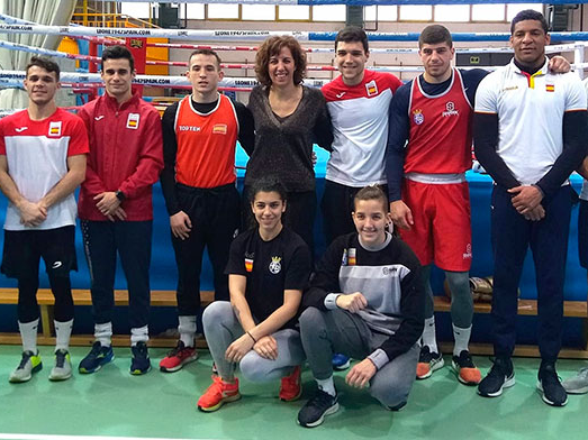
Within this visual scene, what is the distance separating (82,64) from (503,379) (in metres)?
8.70

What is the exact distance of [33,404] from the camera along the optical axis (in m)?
2.35

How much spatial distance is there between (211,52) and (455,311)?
149cm

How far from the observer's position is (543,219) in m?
2.36

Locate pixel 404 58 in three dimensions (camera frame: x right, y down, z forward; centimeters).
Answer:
(280, -411, 1580)

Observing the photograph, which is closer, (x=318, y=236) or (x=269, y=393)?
(x=269, y=393)

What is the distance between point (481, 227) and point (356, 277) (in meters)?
0.97

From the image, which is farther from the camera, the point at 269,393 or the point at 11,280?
the point at 11,280

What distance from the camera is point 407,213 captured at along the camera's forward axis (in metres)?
2.49

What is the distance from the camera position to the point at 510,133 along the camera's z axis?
2370mm

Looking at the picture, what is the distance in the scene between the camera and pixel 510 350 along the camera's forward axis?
2.50 m

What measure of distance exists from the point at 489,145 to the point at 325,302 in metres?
0.87

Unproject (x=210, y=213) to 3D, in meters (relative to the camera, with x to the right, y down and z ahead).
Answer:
(-0.35, -0.03, 2.62)

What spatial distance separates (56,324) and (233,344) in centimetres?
88

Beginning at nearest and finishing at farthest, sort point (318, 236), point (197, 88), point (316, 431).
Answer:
point (316, 431)
point (197, 88)
point (318, 236)

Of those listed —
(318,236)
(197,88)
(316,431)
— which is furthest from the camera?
(318,236)

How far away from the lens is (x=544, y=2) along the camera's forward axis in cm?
315

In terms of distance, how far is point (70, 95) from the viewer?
8218 millimetres

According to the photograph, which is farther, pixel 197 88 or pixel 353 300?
pixel 197 88

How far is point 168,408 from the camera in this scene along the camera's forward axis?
2.34 metres

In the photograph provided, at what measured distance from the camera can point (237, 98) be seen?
46.9ft

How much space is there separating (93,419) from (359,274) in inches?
43.4

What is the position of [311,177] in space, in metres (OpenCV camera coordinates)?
(0.07, -0.17, 2.55)
